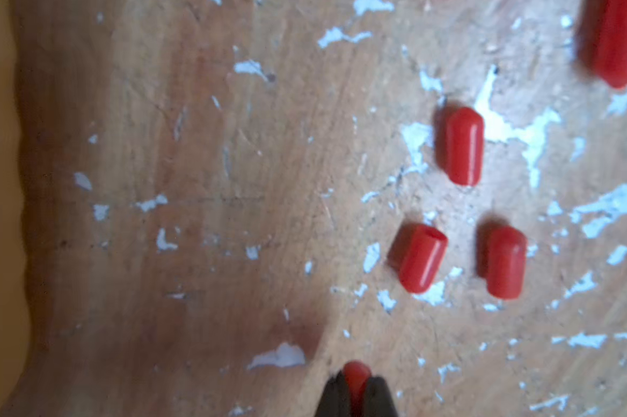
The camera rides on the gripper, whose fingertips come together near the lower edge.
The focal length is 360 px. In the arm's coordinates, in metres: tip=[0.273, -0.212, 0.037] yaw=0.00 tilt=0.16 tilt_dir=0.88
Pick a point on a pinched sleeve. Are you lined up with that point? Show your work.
Pinched sleeve: at (356, 373)
Going straight down, the gripper lands at: (349, 384)
Offset right in the picture ≈ 0.002 m
Offset up in the picture ≈ 0.002 m
Picture right, in the arm's axes = (cos(yaw), sin(yaw)) = (cos(0.00), sin(0.00)) = (1.000, 0.000)
Picture up, in the arm's axes = (-sin(yaw), cos(yaw)) = (0.000, 1.000)
Move = offset right × picture right + offset up × picture up = 0.002 × (1.000, 0.000) + 0.002 × (0.000, 1.000) = (0.002, 0.002) m
Goal = tip + move = (0.273, -0.212) + (0.002, 0.002) = (0.275, -0.210) m
Length of the move = √(0.002² + 0.002²) = 0.003 m
Lined up (within 0.02 m)? 0.003 < 0.02, so yes
